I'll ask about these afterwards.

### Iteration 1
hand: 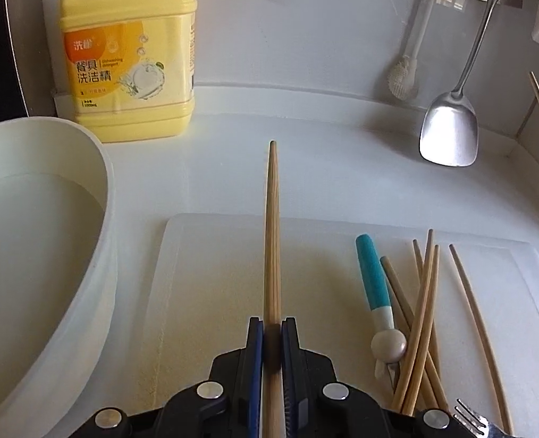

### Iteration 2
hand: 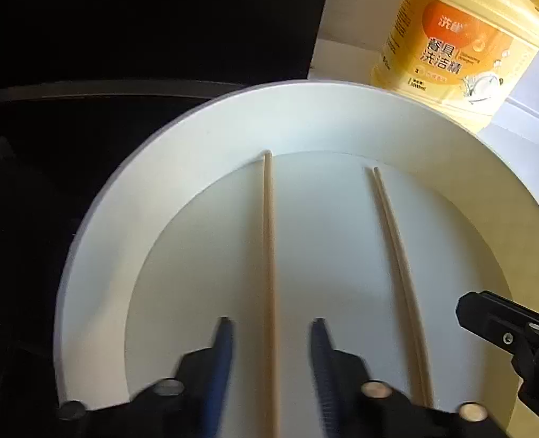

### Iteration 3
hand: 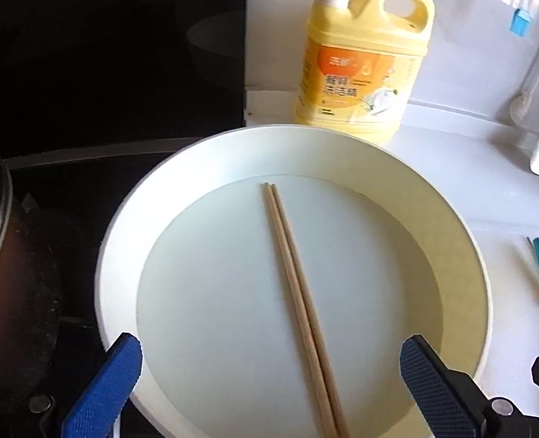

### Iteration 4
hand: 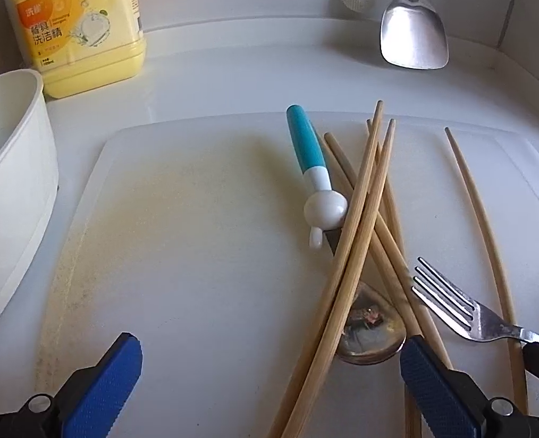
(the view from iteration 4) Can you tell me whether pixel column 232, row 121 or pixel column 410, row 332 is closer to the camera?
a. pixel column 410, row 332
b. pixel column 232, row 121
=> a
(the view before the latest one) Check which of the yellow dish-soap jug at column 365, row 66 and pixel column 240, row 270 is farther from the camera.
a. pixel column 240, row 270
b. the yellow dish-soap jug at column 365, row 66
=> b
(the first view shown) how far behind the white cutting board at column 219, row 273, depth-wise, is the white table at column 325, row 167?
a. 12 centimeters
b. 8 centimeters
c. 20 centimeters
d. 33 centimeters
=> a
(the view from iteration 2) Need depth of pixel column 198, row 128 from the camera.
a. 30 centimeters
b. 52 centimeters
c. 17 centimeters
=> c
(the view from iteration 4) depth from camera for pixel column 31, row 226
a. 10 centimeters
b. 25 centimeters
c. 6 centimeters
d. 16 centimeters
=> d
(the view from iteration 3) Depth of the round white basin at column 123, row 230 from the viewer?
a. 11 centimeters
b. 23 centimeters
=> b
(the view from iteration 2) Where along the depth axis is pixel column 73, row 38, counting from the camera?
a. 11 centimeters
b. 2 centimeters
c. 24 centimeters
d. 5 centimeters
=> c
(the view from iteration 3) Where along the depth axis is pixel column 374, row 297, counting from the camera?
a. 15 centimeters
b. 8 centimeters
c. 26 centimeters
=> c
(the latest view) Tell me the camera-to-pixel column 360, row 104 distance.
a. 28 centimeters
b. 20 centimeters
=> a
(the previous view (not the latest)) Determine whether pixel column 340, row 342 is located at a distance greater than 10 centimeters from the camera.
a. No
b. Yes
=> b
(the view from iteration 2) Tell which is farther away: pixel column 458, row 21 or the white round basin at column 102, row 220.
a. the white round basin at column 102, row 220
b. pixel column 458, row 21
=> b
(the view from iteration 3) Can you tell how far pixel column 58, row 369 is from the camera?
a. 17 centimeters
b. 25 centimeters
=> a
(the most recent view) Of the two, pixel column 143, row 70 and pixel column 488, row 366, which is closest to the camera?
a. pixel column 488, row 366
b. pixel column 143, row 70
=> a
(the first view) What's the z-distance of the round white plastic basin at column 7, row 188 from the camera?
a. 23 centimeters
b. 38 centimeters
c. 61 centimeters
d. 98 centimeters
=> a
